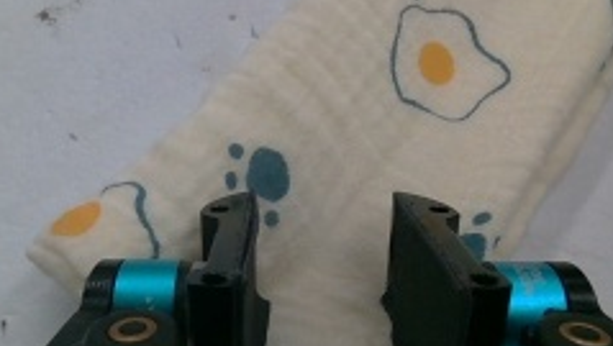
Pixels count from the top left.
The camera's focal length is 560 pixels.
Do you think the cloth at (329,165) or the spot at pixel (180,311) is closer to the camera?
The spot at pixel (180,311)
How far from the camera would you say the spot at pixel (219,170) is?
~105 millimetres
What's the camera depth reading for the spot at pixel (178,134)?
~110 millimetres
